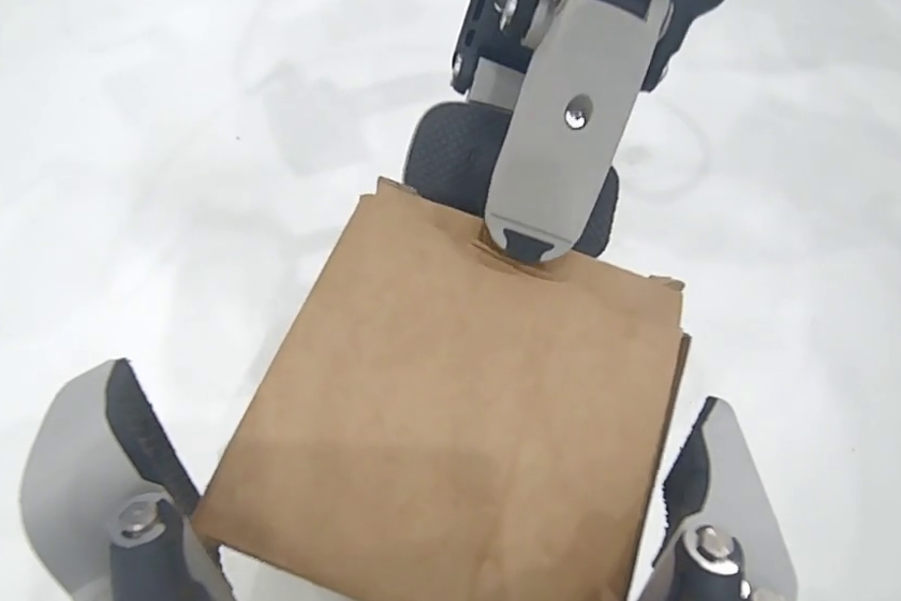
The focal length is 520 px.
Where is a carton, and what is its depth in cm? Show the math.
Position in the image: (468, 445)
Edge pixels: (273, 360), (650, 491)
Span in the image = sqrt((650 - 273)^2 + (491 - 360)^2) = 399 px
Actual span ≈ 8.0 cm
Depth = focal length * actual span / span in the image = 520 * 8.0 / 399 = 10.4 cm
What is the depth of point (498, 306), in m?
0.112
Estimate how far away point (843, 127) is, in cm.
29.1
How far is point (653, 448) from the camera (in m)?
0.108
